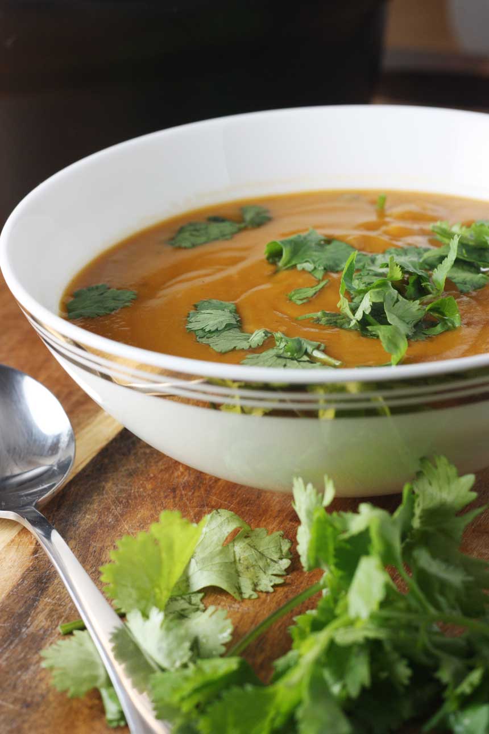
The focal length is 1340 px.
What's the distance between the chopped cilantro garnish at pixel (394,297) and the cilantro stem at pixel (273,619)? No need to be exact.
95 mm or so.
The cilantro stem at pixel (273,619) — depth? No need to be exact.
Somewhere near 301 mm.
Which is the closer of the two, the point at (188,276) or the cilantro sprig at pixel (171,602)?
The cilantro sprig at pixel (171,602) is nearer the lens.
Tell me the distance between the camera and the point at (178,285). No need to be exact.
About 396 mm from the camera.
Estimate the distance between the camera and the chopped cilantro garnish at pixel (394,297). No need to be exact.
Roughly 349 mm from the viewpoint.
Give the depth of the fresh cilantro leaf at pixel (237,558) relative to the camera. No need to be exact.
333 mm from the camera.
